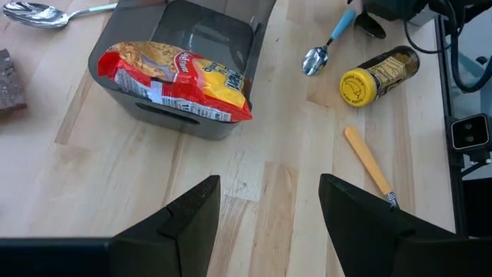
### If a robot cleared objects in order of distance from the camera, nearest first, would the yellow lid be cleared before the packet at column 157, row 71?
no

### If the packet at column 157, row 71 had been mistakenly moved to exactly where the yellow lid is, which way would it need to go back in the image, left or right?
left

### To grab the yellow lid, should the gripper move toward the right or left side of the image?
right

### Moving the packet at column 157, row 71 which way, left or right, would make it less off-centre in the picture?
right

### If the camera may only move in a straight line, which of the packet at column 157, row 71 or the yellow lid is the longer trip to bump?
the yellow lid

